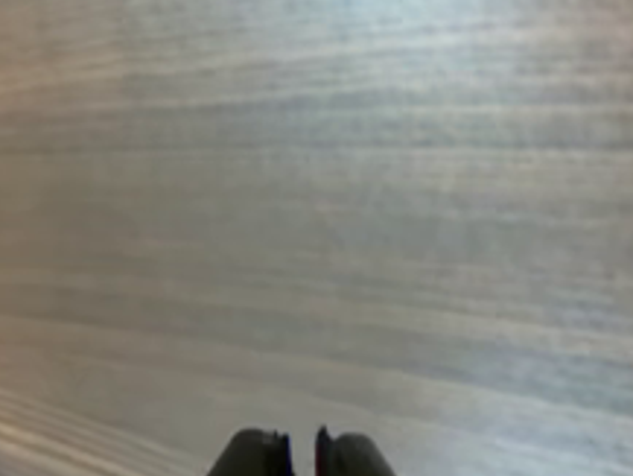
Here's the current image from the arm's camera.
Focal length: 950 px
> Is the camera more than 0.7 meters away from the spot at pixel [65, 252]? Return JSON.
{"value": false}
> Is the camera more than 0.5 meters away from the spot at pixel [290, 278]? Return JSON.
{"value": false}
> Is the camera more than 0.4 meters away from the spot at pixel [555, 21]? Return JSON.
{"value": false}
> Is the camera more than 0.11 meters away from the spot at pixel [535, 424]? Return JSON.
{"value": true}
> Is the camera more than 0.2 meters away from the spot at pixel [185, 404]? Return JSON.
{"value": true}
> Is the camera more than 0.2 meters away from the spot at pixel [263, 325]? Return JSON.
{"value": true}
